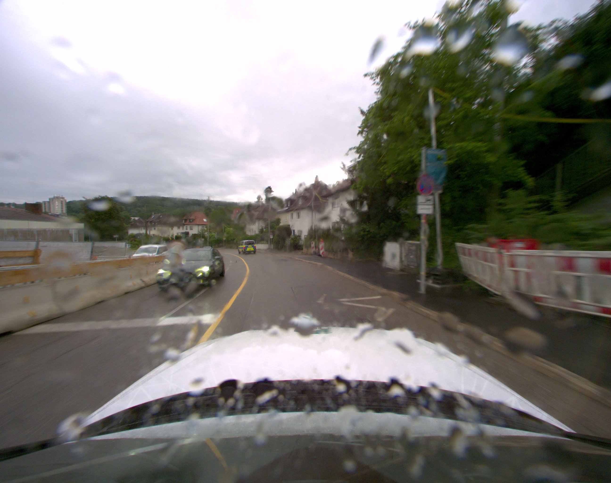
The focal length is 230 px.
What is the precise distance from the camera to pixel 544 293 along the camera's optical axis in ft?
15.7

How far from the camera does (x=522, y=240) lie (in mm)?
5140

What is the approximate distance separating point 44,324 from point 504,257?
9.78m

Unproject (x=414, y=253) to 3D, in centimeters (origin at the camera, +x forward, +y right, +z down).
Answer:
(908, 416, 53)

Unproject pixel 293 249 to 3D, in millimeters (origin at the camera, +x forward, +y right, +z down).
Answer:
(31326, -2209, 1253)

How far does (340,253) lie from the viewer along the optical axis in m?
16.9

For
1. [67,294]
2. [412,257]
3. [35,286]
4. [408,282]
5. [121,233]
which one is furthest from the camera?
[121,233]

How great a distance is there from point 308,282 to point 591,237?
7572 mm

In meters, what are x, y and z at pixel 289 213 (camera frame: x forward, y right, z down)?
(39.07, -3.47, -4.51)

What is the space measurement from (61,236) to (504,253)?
45276mm

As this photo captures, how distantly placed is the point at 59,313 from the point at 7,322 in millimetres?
922

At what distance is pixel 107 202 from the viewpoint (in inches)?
2338

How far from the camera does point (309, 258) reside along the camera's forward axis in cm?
2099

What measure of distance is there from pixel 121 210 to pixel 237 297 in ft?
238

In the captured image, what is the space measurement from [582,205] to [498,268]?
416cm

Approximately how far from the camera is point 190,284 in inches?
324

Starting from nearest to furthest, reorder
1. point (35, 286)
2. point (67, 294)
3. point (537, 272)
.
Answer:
point (537, 272) < point (35, 286) < point (67, 294)

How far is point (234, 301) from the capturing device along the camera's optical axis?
21.7 ft

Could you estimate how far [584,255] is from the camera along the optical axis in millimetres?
4057

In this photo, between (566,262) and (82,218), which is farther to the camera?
(82,218)

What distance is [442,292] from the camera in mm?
6253

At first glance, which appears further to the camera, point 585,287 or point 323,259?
point 323,259

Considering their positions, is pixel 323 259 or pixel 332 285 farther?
pixel 323 259
